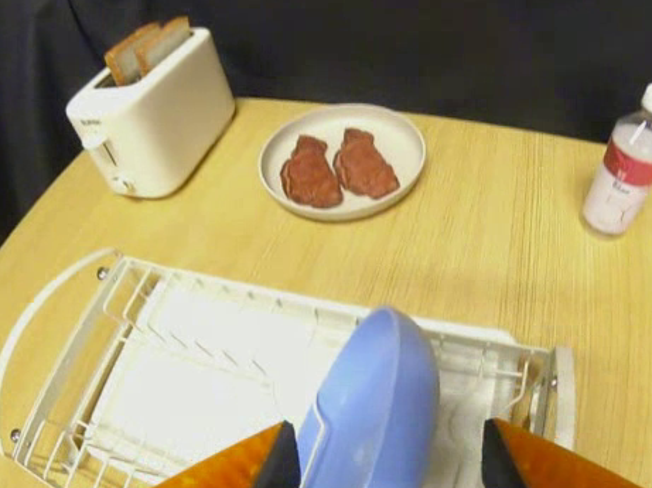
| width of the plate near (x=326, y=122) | 196 millimetres |
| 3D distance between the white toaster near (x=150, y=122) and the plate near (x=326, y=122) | 226 millimetres |
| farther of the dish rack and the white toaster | the white toaster |
